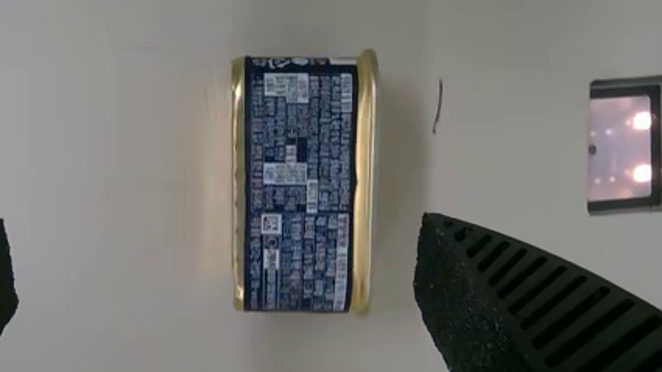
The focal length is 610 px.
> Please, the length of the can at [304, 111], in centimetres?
The longest measurement of the can at [304, 111] is around 9.0 cm.
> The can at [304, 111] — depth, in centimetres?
The camera depth at the can at [304, 111] is 21.2 cm.
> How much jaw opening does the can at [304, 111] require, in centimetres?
Measured across, the can at [304, 111] comes to 4.9 cm.
